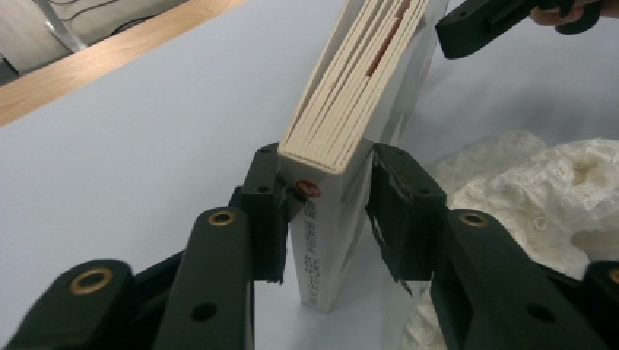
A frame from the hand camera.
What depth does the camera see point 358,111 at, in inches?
The depth is 3.1in.
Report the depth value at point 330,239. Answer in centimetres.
That's 9.5cm.
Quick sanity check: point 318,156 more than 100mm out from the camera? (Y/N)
N
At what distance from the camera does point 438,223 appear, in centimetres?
That's 7.5cm.
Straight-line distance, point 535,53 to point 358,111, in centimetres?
About 33.1cm.
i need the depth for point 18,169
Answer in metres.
Roughly 0.231m.
